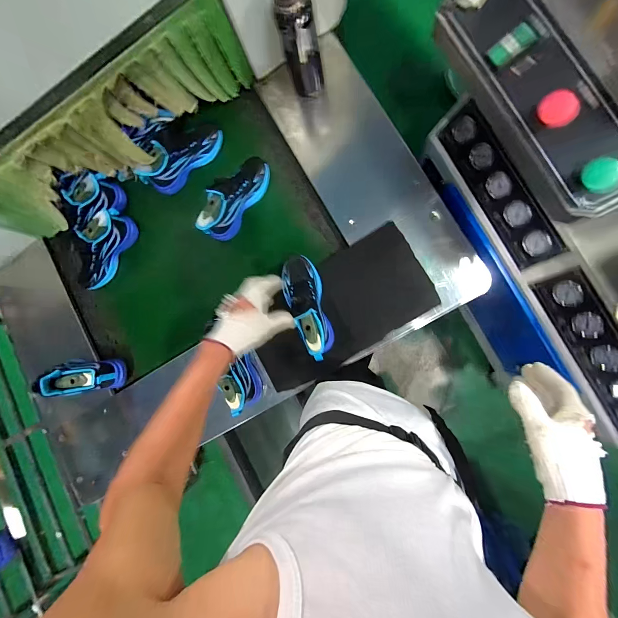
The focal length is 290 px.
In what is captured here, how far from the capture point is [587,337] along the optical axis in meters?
0.64

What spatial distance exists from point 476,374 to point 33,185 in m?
1.63

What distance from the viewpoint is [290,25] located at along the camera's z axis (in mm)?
567

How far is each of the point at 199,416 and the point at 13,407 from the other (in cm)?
109.7

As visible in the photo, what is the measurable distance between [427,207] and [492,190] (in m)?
0.16

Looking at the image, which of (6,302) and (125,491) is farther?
(6,302)

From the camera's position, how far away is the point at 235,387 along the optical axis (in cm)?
64.5

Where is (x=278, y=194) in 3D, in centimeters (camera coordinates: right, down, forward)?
(-8.3, -31.5, 79.0)

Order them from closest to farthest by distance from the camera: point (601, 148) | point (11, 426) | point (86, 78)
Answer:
point (601, 148) → point (86, 78) → point (11, 426)

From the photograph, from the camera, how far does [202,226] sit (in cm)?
71.0

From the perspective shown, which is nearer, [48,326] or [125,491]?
[125,491]

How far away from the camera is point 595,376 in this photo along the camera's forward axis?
2.172ft

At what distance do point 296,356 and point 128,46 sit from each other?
2.439 ft

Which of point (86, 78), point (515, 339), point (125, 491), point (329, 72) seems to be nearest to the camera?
point (125, 491)

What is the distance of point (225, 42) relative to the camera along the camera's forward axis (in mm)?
656

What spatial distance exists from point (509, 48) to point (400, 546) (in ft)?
2.09

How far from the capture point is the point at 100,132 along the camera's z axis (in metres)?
0.69

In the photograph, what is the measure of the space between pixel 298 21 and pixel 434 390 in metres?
1.34

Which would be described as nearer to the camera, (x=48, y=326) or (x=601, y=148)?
(x=601, y=148)

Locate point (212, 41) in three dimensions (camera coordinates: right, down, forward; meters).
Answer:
(-0.216, -0.599, 0.645)

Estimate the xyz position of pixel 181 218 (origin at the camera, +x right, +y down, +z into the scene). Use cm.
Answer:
(-38.0, -27.0, 86.0)

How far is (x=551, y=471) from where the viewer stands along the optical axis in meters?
0.34

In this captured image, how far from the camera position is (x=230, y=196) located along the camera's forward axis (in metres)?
0.70
